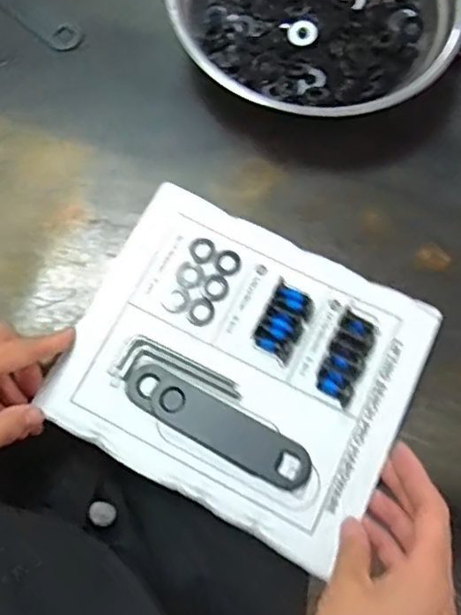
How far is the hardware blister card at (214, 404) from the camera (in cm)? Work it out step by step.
Edges: (98, 289), (390, 452)
True span ≈ 22.9 cm
Span in the image = √((390 - 98)² + (452 - 289)²) = 334 px
Focal length ≈ 610 px
Depth = focal length × true span / span in the image = 610 × 22.9 / 334 = 41.8 cm
